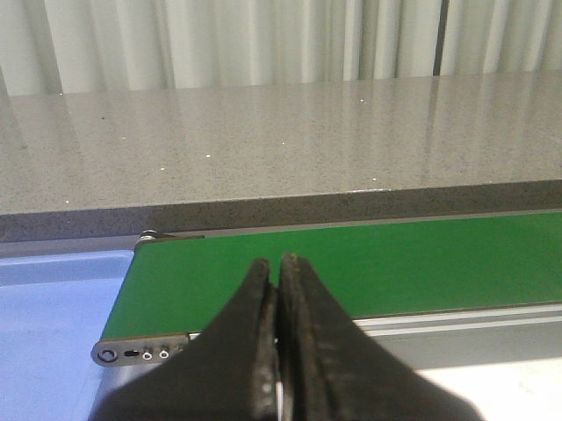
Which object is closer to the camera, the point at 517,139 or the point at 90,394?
the point at 90,394

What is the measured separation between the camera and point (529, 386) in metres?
0.391

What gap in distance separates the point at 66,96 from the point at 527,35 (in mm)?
1201

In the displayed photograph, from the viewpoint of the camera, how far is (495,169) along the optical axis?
58.8 cm

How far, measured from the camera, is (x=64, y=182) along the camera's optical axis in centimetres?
60.4

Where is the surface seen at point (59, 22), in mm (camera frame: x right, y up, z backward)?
(-529, 402, -1033)

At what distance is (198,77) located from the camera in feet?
3.668

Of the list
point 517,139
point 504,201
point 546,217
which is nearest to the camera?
point 546,217

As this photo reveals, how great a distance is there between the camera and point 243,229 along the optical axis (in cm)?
55.4

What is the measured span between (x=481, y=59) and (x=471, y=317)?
972 mm

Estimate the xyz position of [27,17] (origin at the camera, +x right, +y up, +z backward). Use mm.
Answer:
(-608, 415, -1038)

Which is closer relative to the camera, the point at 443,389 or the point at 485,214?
the point at 443,389

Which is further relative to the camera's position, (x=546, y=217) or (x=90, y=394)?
(x=546, y=217)

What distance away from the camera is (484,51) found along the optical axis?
114.5 cm

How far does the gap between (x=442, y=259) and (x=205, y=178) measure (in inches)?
12.77

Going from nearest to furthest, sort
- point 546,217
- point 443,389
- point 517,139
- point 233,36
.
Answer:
1. point 443,389
2. point 546,217
3. point 517,139
4. point 233,36

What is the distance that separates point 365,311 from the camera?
38.5 cm

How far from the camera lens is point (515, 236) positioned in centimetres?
47.9

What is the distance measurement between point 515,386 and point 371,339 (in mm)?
401

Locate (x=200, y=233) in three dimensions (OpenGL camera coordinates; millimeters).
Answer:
(-104, -55, -551)

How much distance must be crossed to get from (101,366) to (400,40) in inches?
41.60

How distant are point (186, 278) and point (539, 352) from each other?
356mm

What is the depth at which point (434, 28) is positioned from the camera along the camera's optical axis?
1.107m
